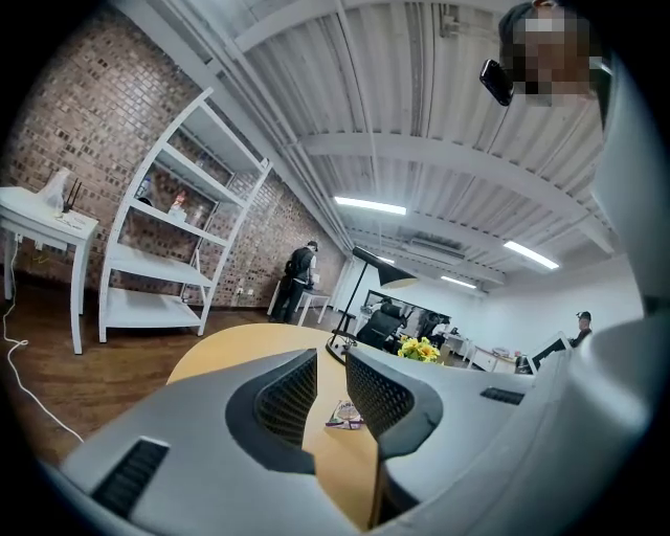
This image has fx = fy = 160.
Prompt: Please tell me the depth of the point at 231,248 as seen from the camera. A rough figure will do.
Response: 197 centimetres

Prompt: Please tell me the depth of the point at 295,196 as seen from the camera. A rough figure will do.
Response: 284 centimetres

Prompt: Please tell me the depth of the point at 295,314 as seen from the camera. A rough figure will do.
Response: 350 centimetres

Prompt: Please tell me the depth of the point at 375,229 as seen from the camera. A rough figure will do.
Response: 433 centimetres

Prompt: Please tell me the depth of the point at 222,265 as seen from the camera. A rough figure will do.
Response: 134 centimetres

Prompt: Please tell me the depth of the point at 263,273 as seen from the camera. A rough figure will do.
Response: 266 centimetres

